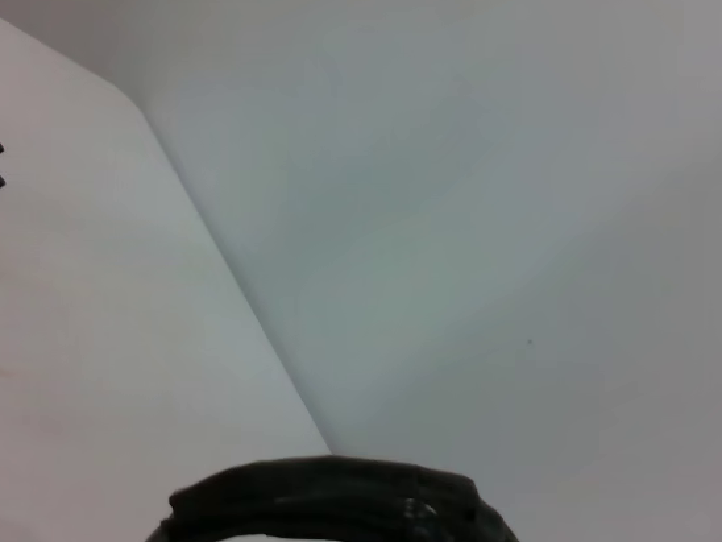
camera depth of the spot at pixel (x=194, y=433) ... 46.5 cm.
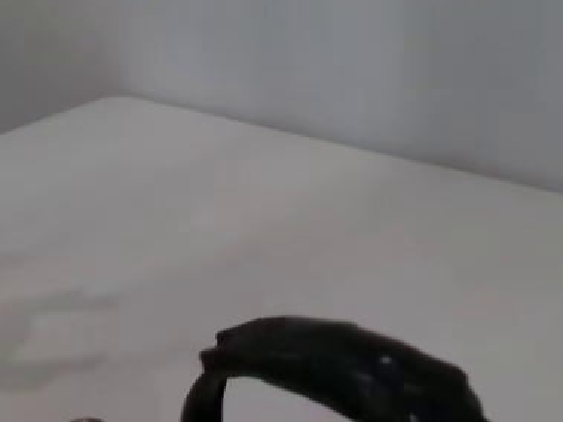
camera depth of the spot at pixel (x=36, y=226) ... 70.1 cm.
